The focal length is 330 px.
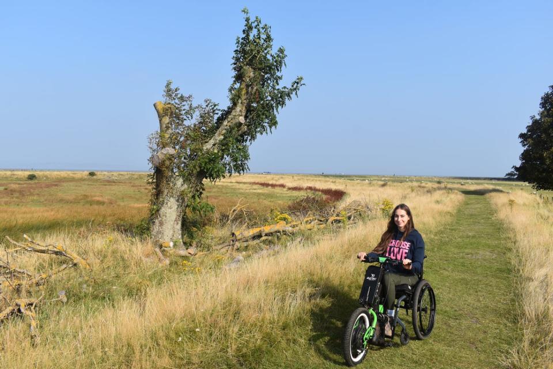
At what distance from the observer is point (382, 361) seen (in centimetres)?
432

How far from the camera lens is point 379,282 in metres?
4.17

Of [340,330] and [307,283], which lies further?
[307,283]

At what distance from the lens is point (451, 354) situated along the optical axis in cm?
448

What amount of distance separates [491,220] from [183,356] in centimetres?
1845

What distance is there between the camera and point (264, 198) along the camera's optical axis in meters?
32.5

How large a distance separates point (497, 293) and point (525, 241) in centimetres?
458

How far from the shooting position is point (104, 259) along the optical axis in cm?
805

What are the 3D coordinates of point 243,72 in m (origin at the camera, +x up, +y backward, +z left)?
(3.61, -10.73, 1.05)

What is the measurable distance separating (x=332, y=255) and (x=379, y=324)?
13.3ft

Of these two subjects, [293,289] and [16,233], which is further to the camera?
[16,233]

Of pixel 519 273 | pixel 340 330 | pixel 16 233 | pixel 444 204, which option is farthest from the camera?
pixel 444 204

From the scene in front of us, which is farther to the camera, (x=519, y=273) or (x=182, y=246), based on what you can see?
(x=182, y=246)

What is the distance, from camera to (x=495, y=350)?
4543mm

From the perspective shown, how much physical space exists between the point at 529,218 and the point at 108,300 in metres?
16.8

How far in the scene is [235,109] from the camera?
10648 mm

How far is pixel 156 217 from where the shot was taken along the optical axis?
388 inches

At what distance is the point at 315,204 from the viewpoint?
22.0 m

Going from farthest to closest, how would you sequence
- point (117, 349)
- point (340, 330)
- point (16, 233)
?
point (16, 233) → point (340, 330) → point (117, 349)

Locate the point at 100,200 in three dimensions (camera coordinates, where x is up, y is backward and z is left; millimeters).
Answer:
(-1288, -25984, 13804)

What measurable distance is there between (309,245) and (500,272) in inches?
197

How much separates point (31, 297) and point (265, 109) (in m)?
7.91

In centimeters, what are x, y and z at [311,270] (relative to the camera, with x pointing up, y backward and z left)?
(-186, -714, -76)
